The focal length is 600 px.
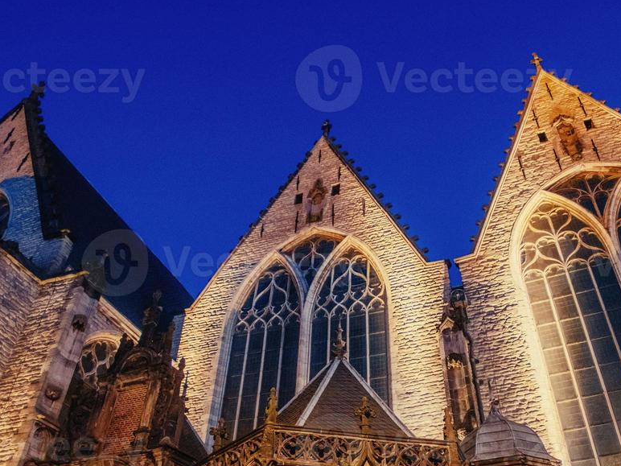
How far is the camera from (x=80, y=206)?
2188 cm

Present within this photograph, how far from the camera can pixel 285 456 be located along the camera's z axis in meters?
8.68

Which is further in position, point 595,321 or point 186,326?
point 186,326

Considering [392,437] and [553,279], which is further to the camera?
[553,279]

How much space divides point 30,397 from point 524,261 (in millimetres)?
11588

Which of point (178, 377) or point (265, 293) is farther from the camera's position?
point (265, 293)

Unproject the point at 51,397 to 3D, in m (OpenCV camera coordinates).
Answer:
(-5.51, 3.58, 13.50)

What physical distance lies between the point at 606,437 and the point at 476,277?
4.84m

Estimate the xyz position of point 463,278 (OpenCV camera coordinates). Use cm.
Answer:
(378, 112, 1444)

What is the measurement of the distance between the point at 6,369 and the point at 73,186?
378 inches

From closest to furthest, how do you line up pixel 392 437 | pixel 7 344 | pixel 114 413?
1. pixel 392 437
2. pixel 114 413
3. pixel 7 344

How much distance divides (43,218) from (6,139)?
22.1ft

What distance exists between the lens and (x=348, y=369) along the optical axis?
40.7 feet

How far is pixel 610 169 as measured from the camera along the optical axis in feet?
49.7

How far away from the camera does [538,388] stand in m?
11.7

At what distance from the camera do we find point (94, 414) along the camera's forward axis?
13.0 m

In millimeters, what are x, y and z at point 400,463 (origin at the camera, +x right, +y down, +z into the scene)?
(1377, 3504, 8783)

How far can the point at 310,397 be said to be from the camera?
441 inches

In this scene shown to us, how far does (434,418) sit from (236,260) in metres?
8.70

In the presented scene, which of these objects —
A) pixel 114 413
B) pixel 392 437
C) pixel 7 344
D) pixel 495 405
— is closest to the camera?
pixel 392 437

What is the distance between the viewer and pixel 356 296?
1626cm

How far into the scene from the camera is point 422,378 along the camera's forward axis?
13255mm

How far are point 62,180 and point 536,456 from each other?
718 inches
